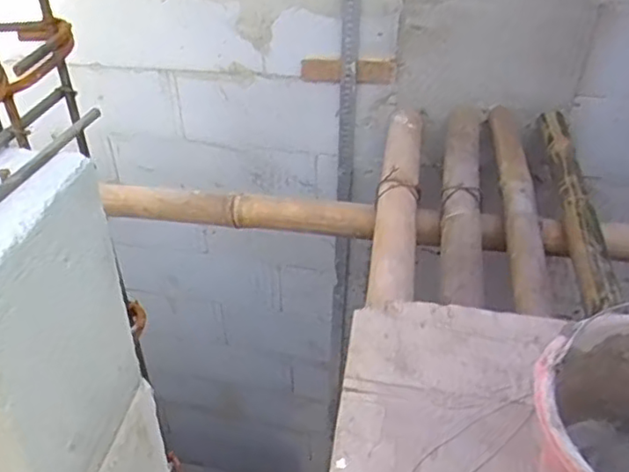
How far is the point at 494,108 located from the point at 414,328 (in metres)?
0.77

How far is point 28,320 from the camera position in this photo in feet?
1.04

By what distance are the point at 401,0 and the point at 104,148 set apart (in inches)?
36.64

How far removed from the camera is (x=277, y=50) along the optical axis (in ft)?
4.98

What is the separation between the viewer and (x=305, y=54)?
149.8 centimetres

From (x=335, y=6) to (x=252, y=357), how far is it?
125.2 centimetres

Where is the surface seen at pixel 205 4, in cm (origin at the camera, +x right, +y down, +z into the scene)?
(-26.6, -56.4, 149.5)

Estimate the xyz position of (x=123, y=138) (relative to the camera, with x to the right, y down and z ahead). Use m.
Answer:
(-0.547, -0.279, 1.743)

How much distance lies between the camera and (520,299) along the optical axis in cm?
95.6

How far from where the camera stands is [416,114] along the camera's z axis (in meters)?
1.54

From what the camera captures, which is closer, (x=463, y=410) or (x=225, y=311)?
(x=463, y=410)

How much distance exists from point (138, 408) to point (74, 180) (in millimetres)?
208

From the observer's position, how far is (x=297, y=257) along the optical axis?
1.85m

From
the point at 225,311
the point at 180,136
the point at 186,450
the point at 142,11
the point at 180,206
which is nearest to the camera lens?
the point at 180,206

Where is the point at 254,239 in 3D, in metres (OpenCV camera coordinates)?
(-0.183, 0.012, 1.878)

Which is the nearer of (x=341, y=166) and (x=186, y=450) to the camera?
(x=341, y=166)

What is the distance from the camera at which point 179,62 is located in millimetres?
1596

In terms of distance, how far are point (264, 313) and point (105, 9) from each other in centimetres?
103.3

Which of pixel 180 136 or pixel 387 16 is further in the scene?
pixel 180 136

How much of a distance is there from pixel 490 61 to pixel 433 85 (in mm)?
140

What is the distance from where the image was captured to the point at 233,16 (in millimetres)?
1494

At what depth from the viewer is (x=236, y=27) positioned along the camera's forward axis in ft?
4.95

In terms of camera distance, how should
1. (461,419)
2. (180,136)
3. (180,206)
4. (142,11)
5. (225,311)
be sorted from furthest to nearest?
(225,311) → (180,136) → (142,11) → (180,206) → (461,419)
